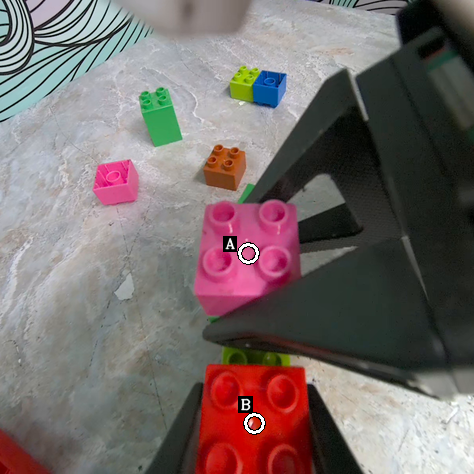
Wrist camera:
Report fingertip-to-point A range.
The straight-line distance between the gripper tips and point A is 4.9cm.
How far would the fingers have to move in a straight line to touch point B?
Point B sits 2.1cm from the gripper's fingertips.
